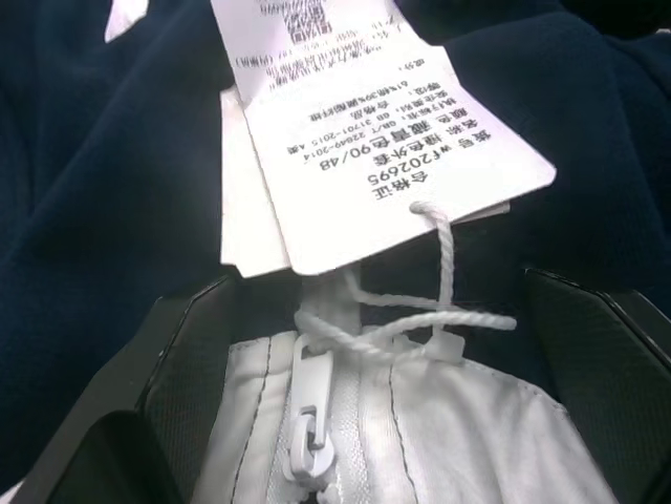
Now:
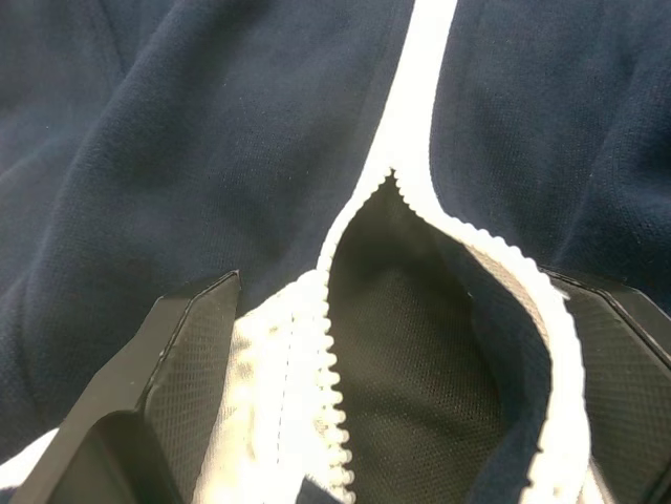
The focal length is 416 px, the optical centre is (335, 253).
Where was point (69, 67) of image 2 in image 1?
out of view
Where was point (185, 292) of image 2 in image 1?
on the gripper
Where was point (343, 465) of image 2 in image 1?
out of view
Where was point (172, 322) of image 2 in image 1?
on the gripper
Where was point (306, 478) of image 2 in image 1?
out of view
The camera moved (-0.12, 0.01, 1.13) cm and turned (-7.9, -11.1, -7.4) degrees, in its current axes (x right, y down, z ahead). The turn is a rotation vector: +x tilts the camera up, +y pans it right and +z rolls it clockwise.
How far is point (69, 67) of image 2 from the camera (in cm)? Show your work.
Match in image 1: out of view, so can't triangulate
Depth ≈ 12.3 cm
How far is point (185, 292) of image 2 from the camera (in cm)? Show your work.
Match in image 1: it moves with the camera, so can't triangulate
Depth ≈ 8.0 cm
